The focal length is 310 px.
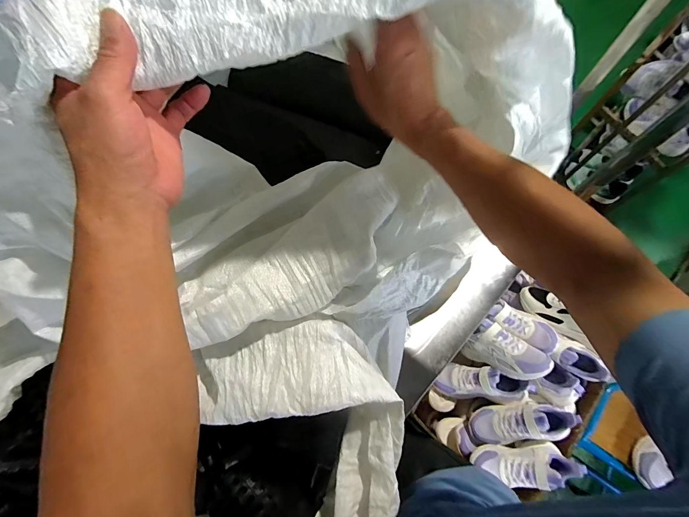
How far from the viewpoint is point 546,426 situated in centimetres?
72.0

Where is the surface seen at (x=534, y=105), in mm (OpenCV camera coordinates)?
(233, -187, 385)

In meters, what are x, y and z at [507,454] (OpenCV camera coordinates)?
(0.382, 0.460, 0.736)

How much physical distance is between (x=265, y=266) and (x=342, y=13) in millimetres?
275

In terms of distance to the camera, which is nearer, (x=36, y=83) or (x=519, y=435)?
(x=36, y=83)

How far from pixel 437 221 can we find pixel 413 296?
0.114 metres

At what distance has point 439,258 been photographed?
16.97 inches

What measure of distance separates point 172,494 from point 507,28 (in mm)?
432

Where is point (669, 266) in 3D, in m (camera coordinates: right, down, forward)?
(1.582, 0.040, 1.530)

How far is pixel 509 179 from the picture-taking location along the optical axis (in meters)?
0.300

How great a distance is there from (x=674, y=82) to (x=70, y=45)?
4.938ft

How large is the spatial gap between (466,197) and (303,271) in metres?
0.211

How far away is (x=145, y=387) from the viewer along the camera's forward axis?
0.194 metres

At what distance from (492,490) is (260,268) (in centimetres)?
49.9

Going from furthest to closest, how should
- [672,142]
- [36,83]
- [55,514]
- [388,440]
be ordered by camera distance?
[672,142] → [388,440] → [36,83] → [55,514]

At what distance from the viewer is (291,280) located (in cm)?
39.8

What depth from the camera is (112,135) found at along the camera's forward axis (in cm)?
20.0

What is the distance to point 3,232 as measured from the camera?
0.301 m

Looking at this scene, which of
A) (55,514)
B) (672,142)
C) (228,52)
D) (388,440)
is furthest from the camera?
(672,142)

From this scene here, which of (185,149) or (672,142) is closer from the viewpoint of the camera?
(185,149)

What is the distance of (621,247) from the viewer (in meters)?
0.275

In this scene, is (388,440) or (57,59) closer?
(57,59)

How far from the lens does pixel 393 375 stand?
481mm
